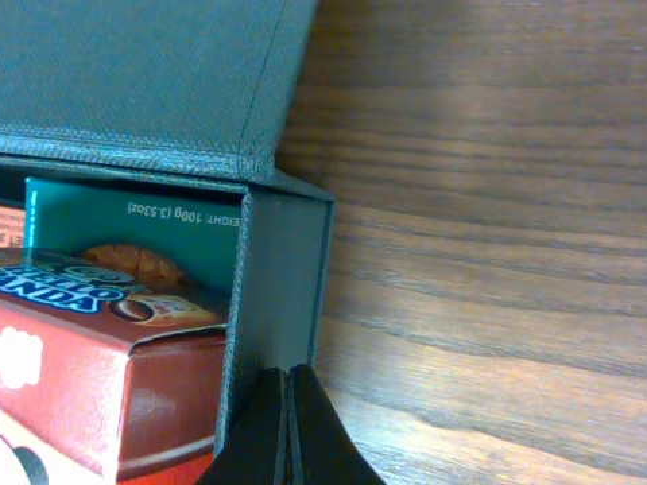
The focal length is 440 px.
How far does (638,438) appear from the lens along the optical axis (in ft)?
0.460

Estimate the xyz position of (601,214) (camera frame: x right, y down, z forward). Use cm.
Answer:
(8.2, -0.8, 13.8)

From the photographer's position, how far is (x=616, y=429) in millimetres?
141

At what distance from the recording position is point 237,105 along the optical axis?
70 mm

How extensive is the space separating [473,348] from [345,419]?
0.163 ft

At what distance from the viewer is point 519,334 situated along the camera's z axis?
143 mm

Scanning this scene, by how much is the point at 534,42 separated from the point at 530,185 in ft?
0.141

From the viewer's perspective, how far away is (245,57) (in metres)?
0.074

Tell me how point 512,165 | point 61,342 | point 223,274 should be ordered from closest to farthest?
point 61,342 → point 223,274 → point 512,165

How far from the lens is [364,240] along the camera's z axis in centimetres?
14.9

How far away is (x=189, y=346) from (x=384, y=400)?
92mm

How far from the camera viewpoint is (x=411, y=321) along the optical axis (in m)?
0.148

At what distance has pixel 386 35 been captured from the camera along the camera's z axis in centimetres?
14.3

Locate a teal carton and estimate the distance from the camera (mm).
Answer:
[126, 217], 115 mm

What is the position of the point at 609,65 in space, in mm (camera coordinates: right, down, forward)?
(83, -52, 135)

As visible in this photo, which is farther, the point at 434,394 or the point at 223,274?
the point at 434,394

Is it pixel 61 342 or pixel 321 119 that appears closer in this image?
pixel 61 342

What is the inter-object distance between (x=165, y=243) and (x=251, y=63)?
0.191ft
